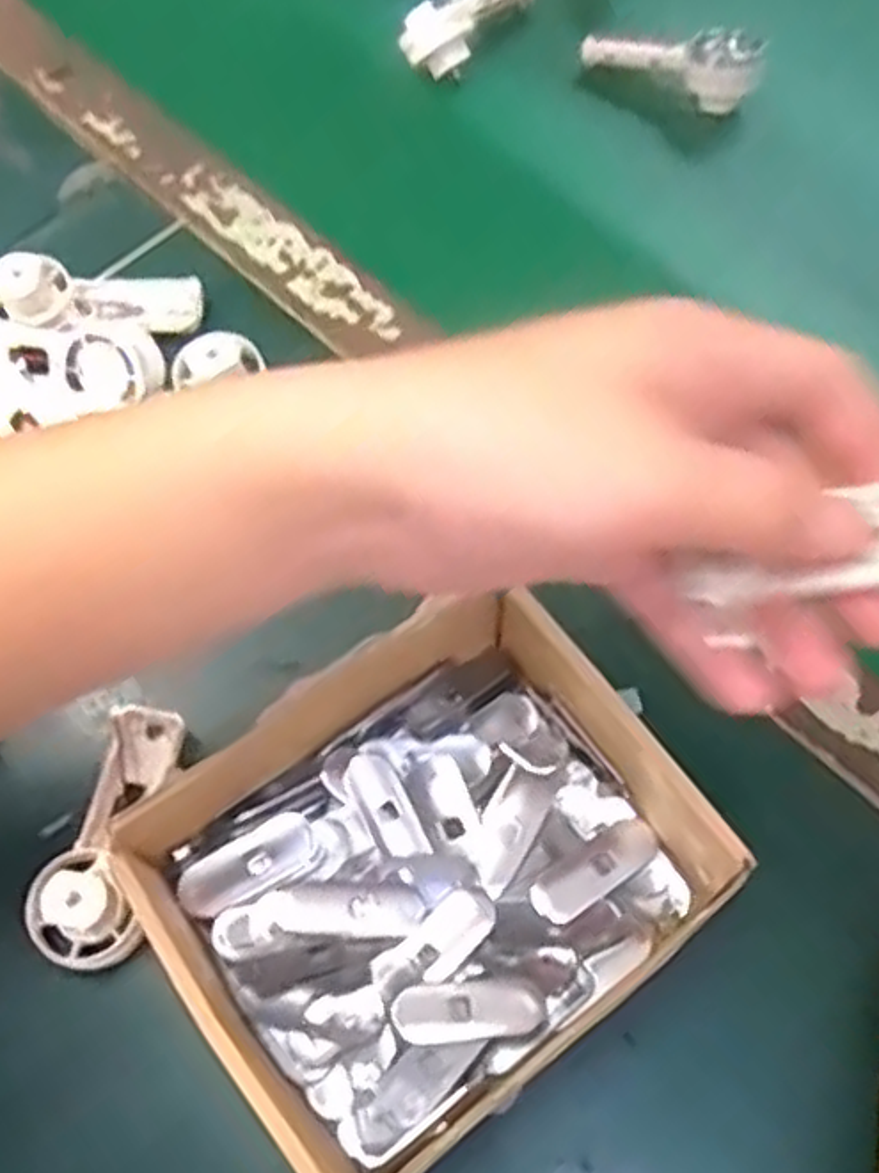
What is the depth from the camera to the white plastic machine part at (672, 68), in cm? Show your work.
Edges: (581, 67), (763, 67)
Real size across the line of sight: about 9.5 cm
Size in the image = 763 - 581 = 182 px
Focal length: about 1060 px
Depth = focal length * real size / size in the image = 1060 * 9.5 / 182 = 55.3 cm
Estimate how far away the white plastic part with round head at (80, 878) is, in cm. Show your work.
Edges: (133, 704), (74, 973)
Real size across the line of sight: about 10.0 cm
Size in the image = sqrt((133 - 74)^2 + (973 - 704)^2) = 275 px
Depth = focal length * real size / size in the image = 1060 * 10.0 / 275 = 38.5 cm
